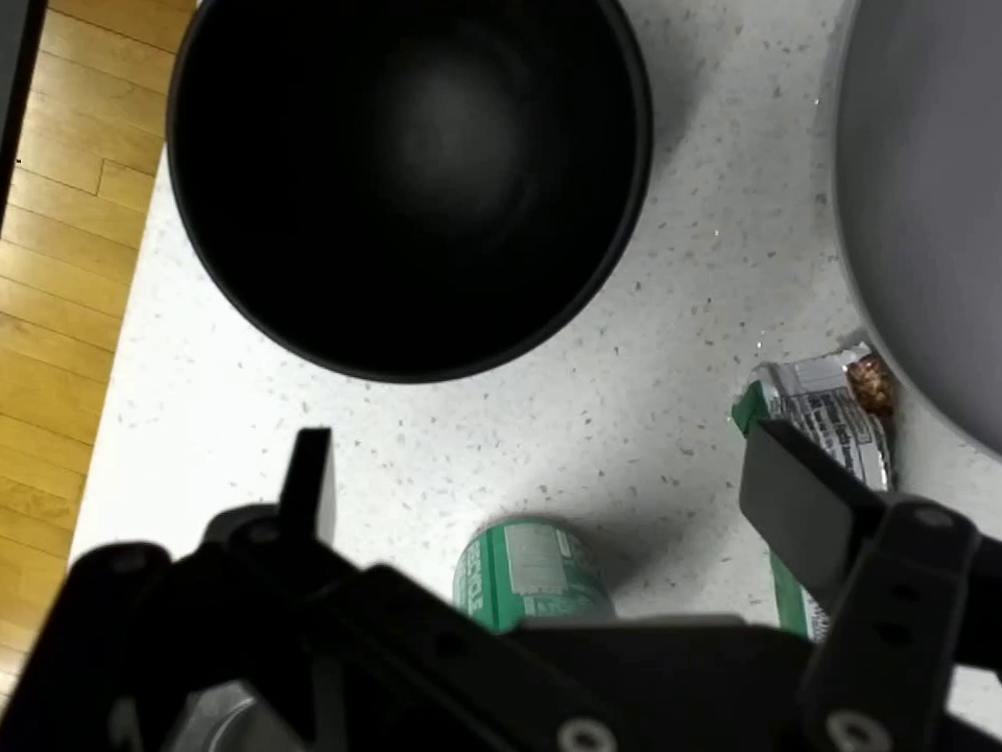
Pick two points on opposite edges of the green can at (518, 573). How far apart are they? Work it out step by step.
Actual size ≈ 5.0 cm
Endpoints: (453, 580), (596, 565)
Size in pixels = √((596 - 453)² + (580 - 565)²) = 144 px
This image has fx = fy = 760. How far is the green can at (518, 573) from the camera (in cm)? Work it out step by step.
Distance = focal length × actual size / size in pixels = 760 × 5.0 / 144 = 26.4 cm
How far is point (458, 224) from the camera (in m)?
0.24
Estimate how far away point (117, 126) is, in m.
1.12
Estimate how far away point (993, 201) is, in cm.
23.6
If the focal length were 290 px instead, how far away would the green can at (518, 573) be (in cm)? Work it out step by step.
Distance = focal length × actual size / size in pixels = 290 × 5.0 / 144 = 10.1 cm
